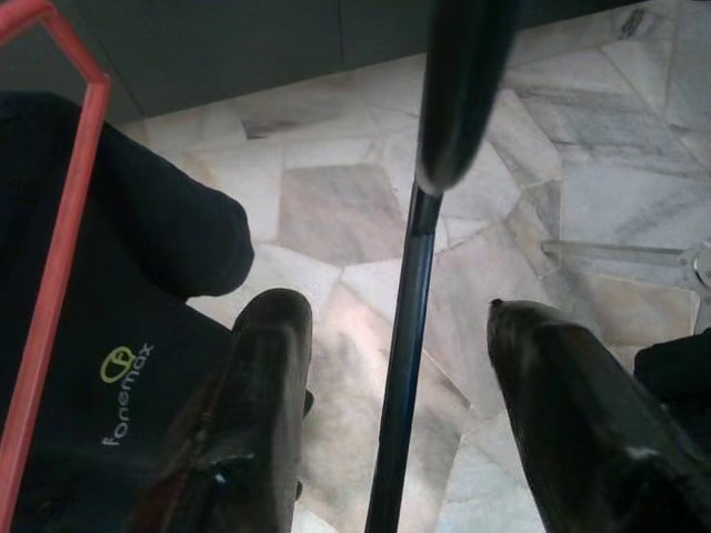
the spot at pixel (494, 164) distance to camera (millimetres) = 1021
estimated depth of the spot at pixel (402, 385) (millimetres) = 96
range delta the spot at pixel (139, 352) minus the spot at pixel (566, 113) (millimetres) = -773
